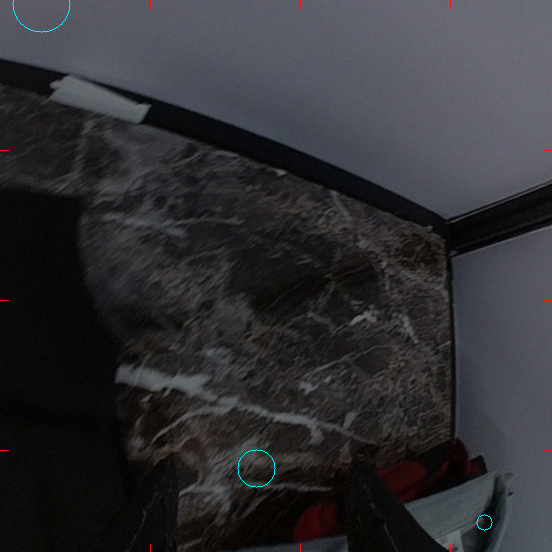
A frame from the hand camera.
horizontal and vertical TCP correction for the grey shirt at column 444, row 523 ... Right: 10.6 cm, then down: 12.1 cm.
